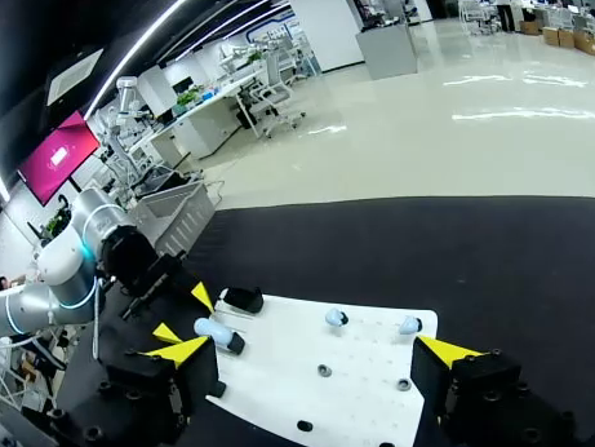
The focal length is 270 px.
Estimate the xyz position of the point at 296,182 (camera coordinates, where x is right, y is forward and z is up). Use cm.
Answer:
(-1.3, 217.6, 32.6)

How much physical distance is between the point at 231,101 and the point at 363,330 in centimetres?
458.1

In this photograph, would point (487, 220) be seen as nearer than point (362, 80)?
Yes

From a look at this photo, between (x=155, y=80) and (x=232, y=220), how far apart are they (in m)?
6.954

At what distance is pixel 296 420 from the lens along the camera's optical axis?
215 millimetres

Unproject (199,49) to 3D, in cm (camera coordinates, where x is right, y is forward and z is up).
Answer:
(-246.7, 538.2, 425.9)

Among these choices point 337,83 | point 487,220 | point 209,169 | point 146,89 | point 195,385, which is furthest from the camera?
point 146,89

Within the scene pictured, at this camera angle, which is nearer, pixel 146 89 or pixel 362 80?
pixel 362 80

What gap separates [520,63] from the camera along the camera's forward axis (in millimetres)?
2345

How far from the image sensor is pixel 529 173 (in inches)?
46.44

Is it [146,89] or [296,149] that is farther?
[146,89]

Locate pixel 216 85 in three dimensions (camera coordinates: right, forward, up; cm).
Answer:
(-163.8, 474.3, 271.9)

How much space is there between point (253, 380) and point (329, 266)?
17.1 centimetres

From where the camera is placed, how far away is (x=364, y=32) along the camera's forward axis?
2980 millimetres

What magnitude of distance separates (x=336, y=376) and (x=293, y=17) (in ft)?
22.351

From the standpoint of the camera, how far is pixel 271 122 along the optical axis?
11.687 ft

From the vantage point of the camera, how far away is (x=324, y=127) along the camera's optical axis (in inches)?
110.26

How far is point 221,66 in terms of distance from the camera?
15.548ft

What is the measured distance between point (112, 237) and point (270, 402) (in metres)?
0.276

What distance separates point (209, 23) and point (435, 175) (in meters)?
6.367

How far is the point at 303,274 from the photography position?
357 mm

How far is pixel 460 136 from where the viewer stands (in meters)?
1.718

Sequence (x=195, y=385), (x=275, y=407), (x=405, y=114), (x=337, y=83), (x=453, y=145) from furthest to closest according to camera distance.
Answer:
(x=337, y=83) → (x=405, y=114) → (x=453, y=145) → (x=275, y=407) → (x=195, y=385)
